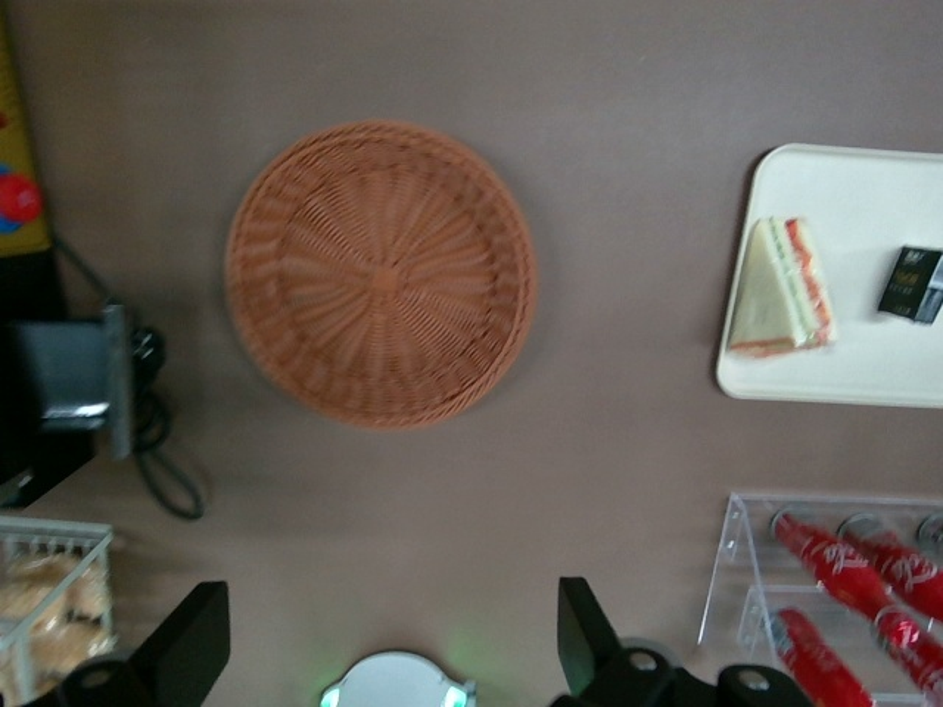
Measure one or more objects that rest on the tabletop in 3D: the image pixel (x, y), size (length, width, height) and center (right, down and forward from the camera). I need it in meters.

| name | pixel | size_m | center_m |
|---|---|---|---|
| round wicker basket | [380, 274] | [0.286, 0.286, 0.051] | [-0.084, -0.072, 0.574] |

